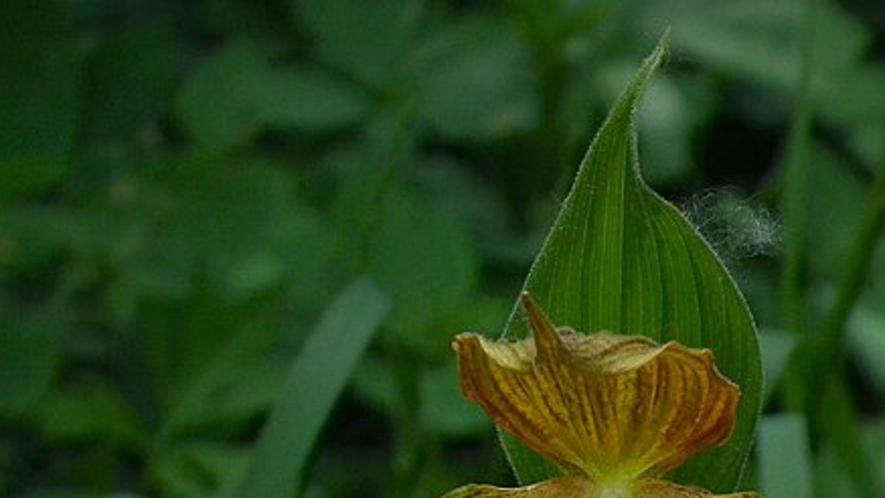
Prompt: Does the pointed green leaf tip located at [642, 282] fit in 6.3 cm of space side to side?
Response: Yes.

